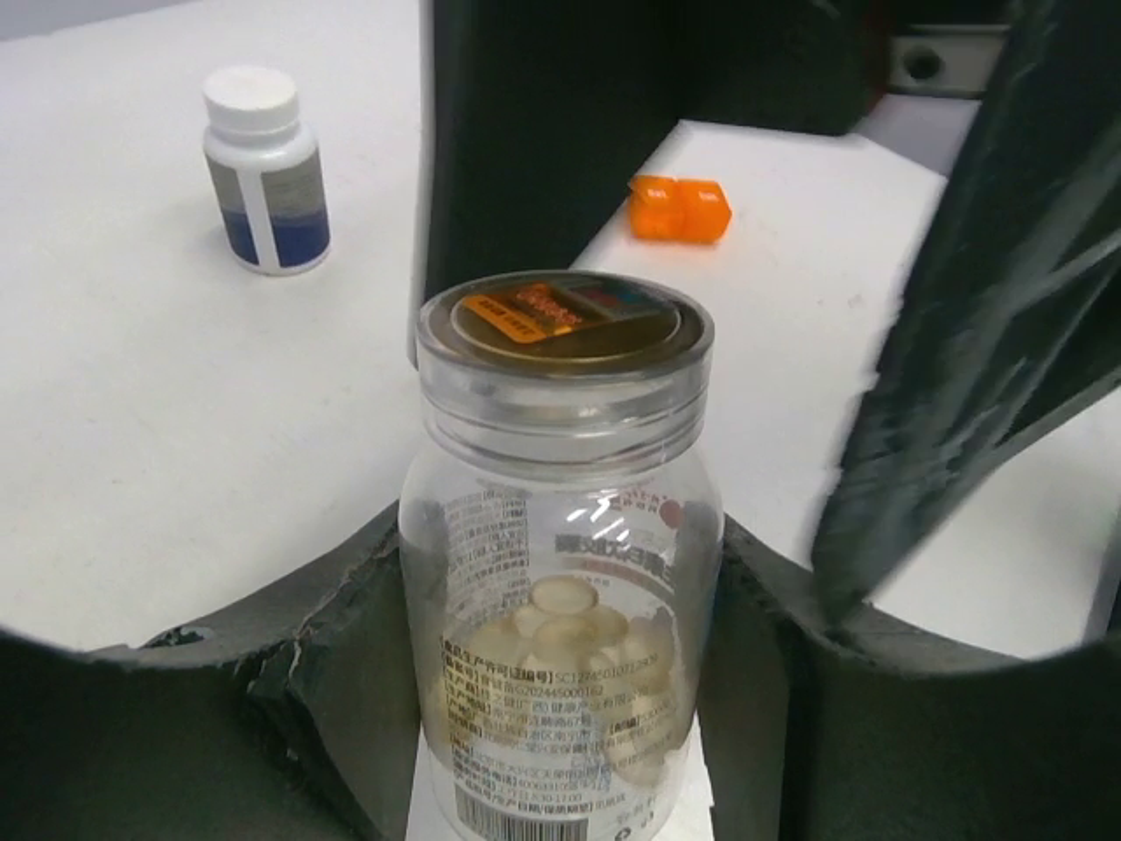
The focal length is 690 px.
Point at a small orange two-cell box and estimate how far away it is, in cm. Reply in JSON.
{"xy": [682, 209], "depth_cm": 40.8}
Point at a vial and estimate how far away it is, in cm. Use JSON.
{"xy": [561, 580], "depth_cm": 9.4}
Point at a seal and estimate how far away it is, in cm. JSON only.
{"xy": [564, 316], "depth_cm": 9.3}
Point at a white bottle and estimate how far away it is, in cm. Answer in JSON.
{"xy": [268, 170], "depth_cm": 30.9}
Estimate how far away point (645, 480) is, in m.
0.094
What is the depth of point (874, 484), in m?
0.067
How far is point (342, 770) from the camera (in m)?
0.083
